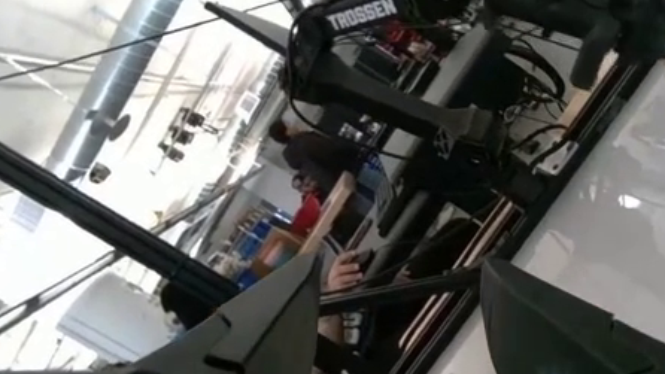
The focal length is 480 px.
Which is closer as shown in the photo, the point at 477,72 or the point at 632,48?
the point at 632,48

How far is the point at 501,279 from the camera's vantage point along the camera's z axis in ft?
0.290

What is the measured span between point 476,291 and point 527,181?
0.166m

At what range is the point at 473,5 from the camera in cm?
49.1

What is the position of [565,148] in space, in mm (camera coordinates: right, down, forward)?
(316, -52, 634)

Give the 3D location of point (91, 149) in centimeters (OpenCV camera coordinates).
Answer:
(-131.7, -20.4, 268.6)

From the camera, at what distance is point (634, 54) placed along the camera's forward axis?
0.442m

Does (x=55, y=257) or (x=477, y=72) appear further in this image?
(x=55, y=257)

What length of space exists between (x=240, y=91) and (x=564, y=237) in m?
3.460

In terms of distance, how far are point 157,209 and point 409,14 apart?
11.086 ft

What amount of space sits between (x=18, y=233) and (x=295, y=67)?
2.847 metres

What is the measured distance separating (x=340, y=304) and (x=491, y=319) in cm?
59.2

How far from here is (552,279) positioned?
1.706ft

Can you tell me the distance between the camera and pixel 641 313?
375 mm

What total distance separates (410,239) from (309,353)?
993mm

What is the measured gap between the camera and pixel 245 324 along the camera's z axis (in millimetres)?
71

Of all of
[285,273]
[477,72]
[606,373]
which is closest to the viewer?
[606,373]

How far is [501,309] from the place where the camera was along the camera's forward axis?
0.088 m

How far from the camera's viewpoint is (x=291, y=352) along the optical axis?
0.077 metres

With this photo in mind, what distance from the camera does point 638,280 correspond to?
1.311ft

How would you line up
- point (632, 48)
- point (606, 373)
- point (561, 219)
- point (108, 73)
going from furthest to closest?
point (108, 73), point (561, 219), point (632, 48), point (606, 373)

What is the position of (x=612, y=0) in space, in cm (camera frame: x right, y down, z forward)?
(26.0, -17.3, 43.2)
